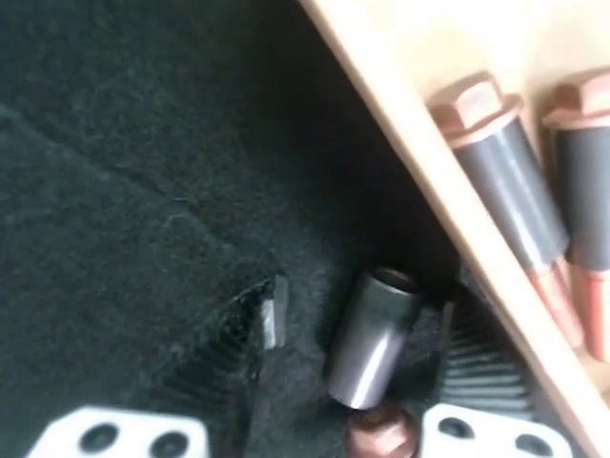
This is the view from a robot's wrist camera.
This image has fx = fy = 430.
<question>Can you see the grey sleeve?</question>
<answer>yes</answer>
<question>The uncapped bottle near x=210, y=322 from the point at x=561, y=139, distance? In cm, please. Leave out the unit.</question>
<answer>not in the image</answer>
